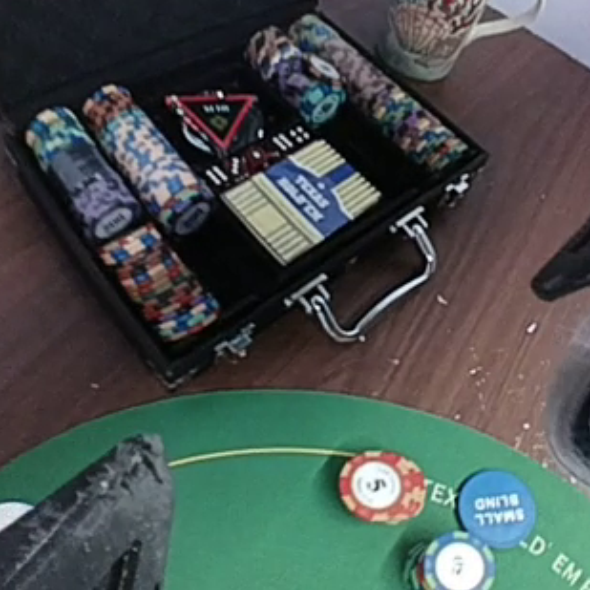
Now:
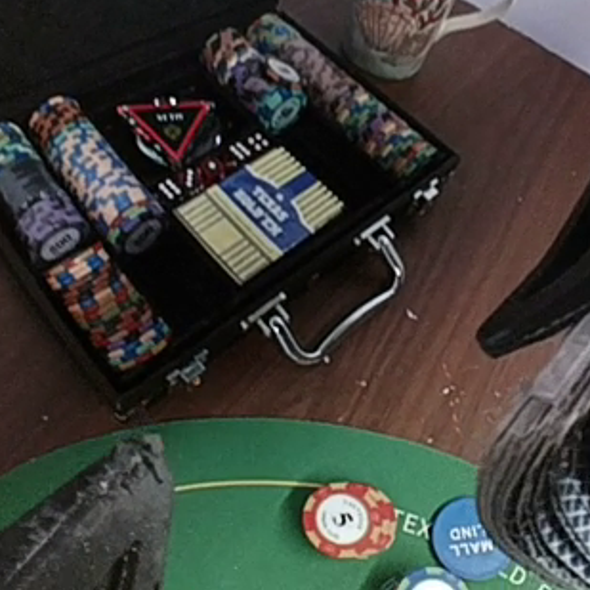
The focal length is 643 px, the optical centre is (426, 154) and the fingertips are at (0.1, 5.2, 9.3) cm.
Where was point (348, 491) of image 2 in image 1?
[382, 459]
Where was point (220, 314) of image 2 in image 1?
[265, 291]
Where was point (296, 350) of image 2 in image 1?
[335, 327]
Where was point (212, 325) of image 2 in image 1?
[259, 301]
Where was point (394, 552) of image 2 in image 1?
[422, 519]
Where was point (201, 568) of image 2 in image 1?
[239, 529]
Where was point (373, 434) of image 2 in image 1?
[405, 408]
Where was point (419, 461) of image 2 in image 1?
[447, 434]
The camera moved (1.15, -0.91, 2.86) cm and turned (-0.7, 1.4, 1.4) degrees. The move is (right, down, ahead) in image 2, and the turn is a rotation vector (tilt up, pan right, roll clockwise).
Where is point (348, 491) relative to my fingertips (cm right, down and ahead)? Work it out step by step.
Same point in image 1: (382, 459)
Lens distortion: too large to triangulate
Depth by eye ≈ 29.4 cm
Right of the camera ≈ -4.0 cm
Down from the camera ≈ 17.1 cm
Offset = (right, down, depth) - fingertips = (-4.0, 17.1, 29.4) - (0.1, 5.2, 9.3) = (-4.1, 11.9, 20.1) cm
Between the fingers? no
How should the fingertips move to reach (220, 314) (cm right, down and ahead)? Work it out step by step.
Same point in image 1: (265, 291)
Lens distortion: too large to triangulate
Depth by eye ≈ 32.3 cm
Right of the camera ≈ -11.0 cm
Down from the camera ≈ 8.5 cm
Offset = (right, down, depth) - fingertips = (-11.0, 8.5, 32.3) - (0.1, 5.2, 9.3) = (-11.1, 3.3, 23.0) cm
Between the fingers? no
